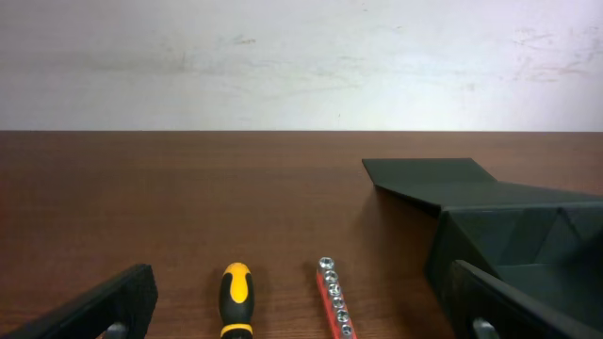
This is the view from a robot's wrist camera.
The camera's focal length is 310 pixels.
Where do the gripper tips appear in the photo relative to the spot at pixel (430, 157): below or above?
Below.
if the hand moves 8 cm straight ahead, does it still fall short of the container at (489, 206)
Yes.
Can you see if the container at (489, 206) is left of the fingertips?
No.
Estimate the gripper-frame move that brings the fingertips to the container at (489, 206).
Right 18.2 cm, down 9.0 cm, forward 18.1 cm.
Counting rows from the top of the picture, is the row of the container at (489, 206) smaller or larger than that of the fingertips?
Smaller.
